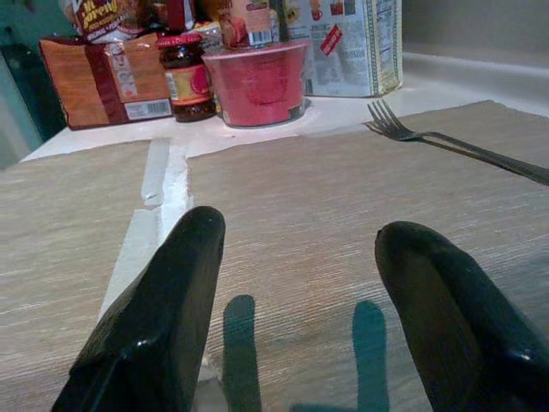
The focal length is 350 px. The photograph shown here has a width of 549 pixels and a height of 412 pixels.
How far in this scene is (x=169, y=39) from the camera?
1.461 ft

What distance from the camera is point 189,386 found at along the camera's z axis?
0.233 ft

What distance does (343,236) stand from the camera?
19.3cm

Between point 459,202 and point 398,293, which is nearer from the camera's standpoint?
point 398,293

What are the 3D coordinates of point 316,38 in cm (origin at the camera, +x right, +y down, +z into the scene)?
(5.5, -22.8, 47.4)

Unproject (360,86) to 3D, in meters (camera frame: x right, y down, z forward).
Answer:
(0.115, -0.162, 0.472)

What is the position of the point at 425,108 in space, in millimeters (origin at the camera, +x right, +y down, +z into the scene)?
(173, -111, 399)

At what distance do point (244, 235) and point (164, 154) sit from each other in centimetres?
20.1

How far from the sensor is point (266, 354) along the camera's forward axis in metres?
0.15

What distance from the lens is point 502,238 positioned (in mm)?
177

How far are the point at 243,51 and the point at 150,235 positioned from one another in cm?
25.1

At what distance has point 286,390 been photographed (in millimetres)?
168

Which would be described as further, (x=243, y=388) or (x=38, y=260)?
(x=38, y=260)

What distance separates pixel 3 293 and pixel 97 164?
0.20 m

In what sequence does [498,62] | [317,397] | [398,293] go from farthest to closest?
[498,62] → [317,397] → [398,293]

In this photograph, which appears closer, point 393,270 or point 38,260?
point 393,270

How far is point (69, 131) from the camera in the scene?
53.2 centimetres

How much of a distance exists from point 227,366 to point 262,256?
0.187 feet

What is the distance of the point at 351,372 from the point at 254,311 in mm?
64

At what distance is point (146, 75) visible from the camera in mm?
492

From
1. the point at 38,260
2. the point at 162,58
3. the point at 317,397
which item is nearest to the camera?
the point at 317,397

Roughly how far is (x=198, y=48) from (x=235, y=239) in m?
0.35

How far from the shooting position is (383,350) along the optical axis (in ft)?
0.57
